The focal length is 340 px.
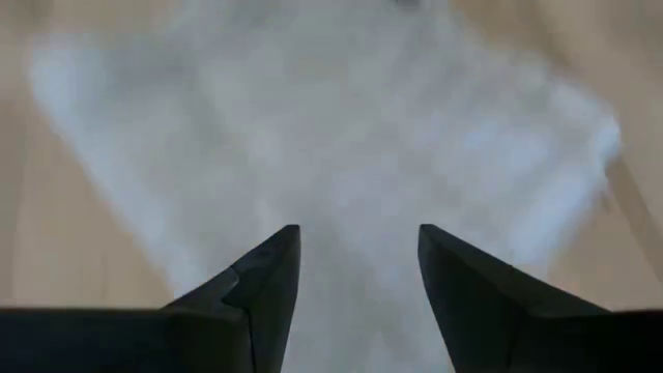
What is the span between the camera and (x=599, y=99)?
190mm

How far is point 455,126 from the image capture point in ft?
0.604

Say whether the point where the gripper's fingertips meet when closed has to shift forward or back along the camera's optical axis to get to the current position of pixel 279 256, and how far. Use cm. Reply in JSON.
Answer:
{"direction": "back", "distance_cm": 3.0}

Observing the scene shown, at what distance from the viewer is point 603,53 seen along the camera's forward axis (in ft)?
0.655

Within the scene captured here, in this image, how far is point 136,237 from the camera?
165 millimetres

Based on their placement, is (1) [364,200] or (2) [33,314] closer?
(2) [33,314]

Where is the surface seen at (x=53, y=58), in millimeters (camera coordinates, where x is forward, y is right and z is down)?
(197, -165, -76)

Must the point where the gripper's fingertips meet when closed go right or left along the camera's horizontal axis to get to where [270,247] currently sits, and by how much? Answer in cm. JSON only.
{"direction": "left", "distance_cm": 2.6}

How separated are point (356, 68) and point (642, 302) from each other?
7.22 inches

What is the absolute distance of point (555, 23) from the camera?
20.6 cm

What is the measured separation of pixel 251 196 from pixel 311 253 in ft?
0.139

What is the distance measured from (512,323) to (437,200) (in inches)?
4.44

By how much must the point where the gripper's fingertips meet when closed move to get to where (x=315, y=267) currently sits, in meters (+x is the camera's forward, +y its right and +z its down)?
(0.052, -0.019, 0.020)

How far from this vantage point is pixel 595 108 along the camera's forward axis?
7.41 inches

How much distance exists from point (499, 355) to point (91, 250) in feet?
0.587

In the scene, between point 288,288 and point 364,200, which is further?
point 364,200

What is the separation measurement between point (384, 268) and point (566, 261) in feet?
0.290

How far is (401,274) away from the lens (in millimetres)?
160

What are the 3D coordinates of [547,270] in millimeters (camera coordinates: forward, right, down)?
(161, 103, 40)

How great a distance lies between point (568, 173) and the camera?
0.578 ft

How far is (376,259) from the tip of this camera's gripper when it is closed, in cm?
5.7

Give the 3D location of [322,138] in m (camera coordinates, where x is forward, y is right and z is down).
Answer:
(0.182, -0.005, -0.026)

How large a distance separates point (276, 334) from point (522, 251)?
5.43 inches

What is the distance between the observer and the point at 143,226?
167mm

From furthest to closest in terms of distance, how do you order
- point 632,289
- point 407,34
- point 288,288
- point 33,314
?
point 407,34 → point 632,289 → point 288,288 → point 33,314

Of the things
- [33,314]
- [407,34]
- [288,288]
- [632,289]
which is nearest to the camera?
[33,314]
